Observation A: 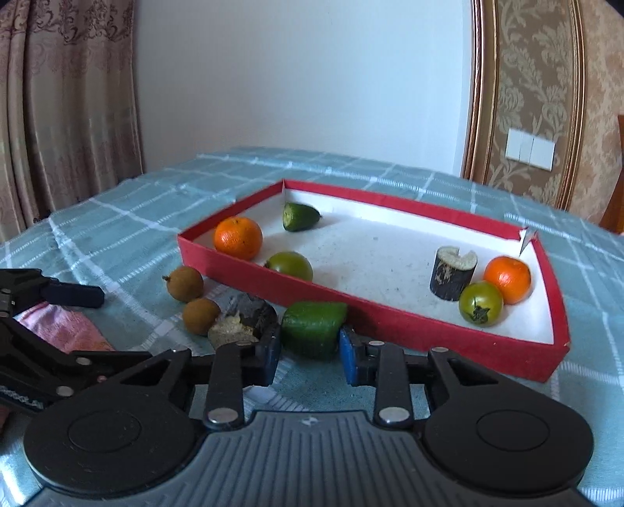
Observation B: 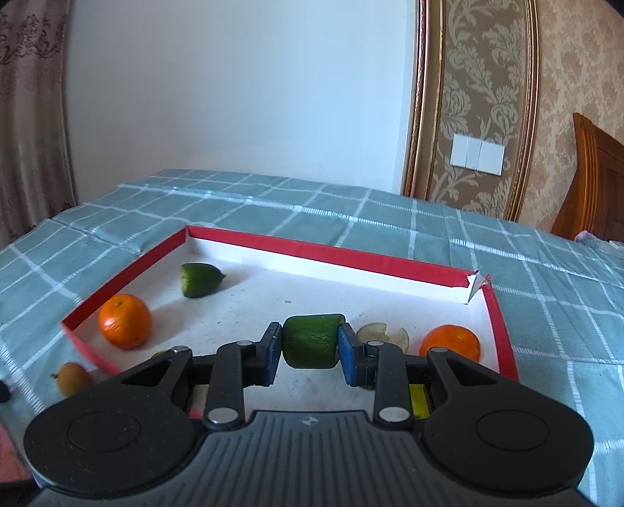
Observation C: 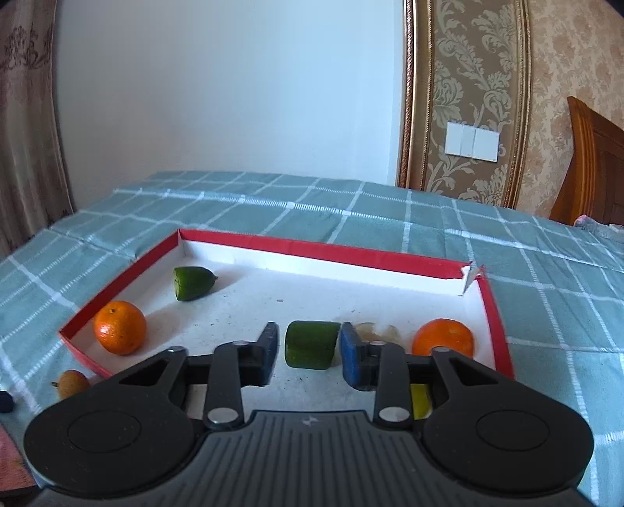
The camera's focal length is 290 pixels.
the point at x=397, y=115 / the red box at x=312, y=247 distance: 59.9 cm
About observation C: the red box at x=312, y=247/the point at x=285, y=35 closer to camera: the red box at x=312, y=247
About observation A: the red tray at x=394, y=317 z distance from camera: 16.4 cm
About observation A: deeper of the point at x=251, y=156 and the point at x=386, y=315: the point at x=251, y=156
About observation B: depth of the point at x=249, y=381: 9.0 cm
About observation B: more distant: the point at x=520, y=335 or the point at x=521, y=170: the point at x=521, y=170
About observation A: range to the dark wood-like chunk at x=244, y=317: 15.1 cm
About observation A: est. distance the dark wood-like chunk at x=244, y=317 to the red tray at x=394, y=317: 8.6 cm
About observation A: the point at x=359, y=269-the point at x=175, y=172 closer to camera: the point at x=359, y=269
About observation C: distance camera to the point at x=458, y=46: 53.5 cm
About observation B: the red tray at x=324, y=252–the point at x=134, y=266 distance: 18.3 cm
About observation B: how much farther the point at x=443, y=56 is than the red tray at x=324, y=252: 27.6 cm
